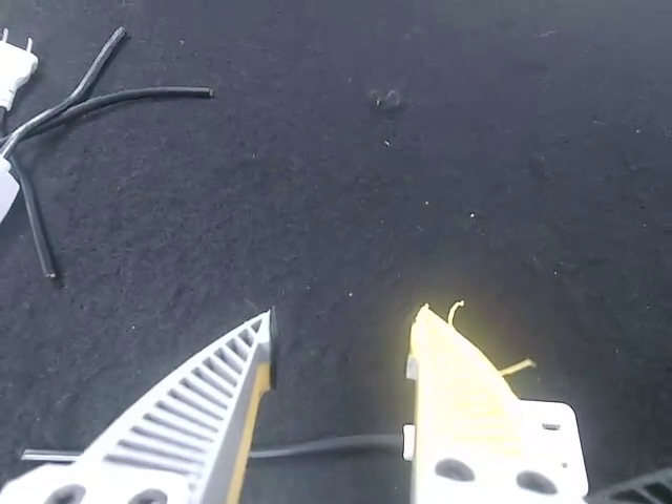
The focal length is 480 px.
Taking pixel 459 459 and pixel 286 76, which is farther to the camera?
pixel 286 76

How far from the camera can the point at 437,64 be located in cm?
30.2

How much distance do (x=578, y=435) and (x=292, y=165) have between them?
0.568 feet

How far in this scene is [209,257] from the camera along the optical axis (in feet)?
0.711

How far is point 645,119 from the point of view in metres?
0.274

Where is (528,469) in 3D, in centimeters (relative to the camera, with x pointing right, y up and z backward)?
(3.1, -3.4, -7.3)

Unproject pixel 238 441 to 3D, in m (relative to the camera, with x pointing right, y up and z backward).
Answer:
(-0.015, -0.036, -0.087)

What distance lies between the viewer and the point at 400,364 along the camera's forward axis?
0.191 meters

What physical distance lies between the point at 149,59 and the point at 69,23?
0.238 ft

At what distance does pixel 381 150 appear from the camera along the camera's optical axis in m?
0.259

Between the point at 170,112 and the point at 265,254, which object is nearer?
the point at 265,254

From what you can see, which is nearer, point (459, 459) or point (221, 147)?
point (459, 459)

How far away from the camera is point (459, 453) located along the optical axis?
0.077 meters

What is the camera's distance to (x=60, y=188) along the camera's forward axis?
0.237 meters

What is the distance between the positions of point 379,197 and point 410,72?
103 mm

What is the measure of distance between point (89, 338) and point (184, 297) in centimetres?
4.0

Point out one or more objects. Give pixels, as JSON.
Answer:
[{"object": "black wire", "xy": [326, 448]}]

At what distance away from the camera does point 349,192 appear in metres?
0.241
